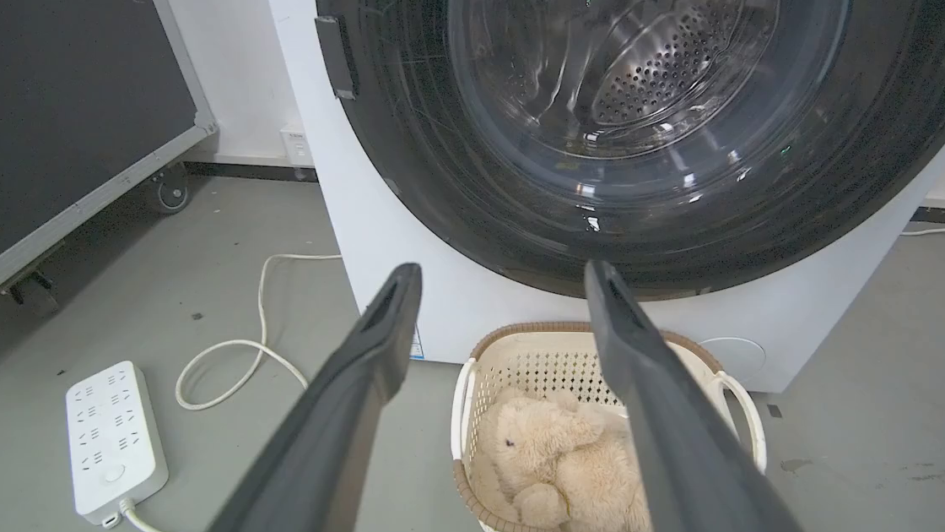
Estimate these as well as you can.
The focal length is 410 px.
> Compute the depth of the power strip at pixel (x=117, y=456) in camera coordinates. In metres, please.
0.514 m
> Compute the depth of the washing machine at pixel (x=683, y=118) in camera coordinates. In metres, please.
0.392 m
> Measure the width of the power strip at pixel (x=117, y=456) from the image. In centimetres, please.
11.3 cm
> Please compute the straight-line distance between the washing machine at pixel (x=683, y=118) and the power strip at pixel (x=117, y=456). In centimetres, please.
79.8 cm
